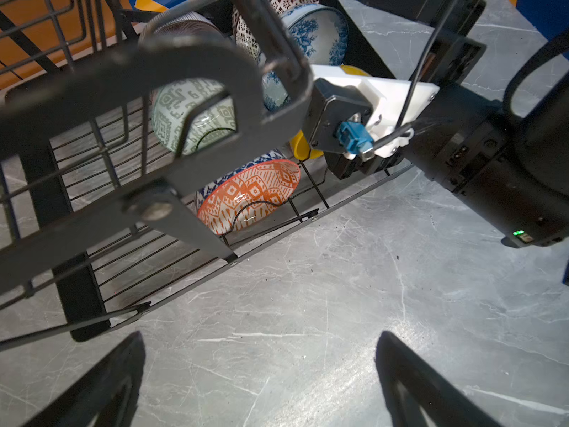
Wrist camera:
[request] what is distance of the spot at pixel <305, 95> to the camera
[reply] roughly 6.7 cm
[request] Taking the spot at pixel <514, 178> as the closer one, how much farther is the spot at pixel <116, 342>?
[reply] roughly 10.4 cm
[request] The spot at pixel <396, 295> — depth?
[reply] roughly 30.7 cm
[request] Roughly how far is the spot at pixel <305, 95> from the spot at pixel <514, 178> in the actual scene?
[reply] roughly 16.1 cm
